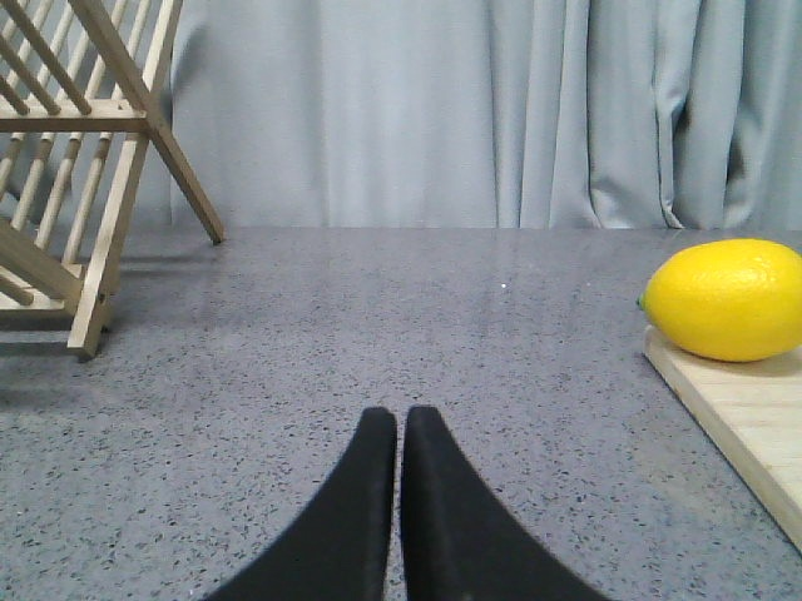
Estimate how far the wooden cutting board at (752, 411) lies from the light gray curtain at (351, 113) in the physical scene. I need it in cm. about 49.9 centimeters
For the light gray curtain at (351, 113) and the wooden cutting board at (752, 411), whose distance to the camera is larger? the light gray curtain
